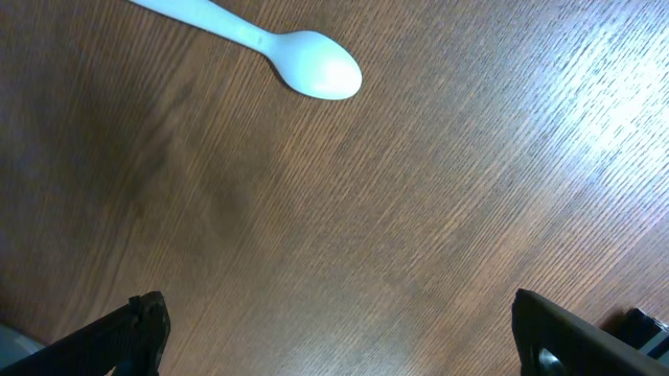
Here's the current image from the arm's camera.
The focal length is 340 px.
Distance from the white spoon at x=312, y=65 to the spot at pixel x=451, y=299 in millimetres? No need to be exact. Reply in plain English.
roughly 179 mm
Which of the spot at pixel x=25, y=314 and the white spoon at x=312, y=65 is at the greater distance from the camera? Reply in plain English.
The spot at pixel x=25, y=314, I'd say.
the depth at the spot at pixel x=283, y=181 in millimetres? No need to be exact. Reply in plain English.
222 mm or so.
Which object, the spot at pixel x=152, y=283 or the spot at pixel x=195, y=113, has more distance to the camera? Reply in plain English.
The spot at pixel x=152, y=283 is further away.
What's the distance between the spot at pixel x=373, y=133 and the spot at pixel x=25, y=314 in millimetres? No need to be exact. Reply in plain English.
Approximately 326 mm.
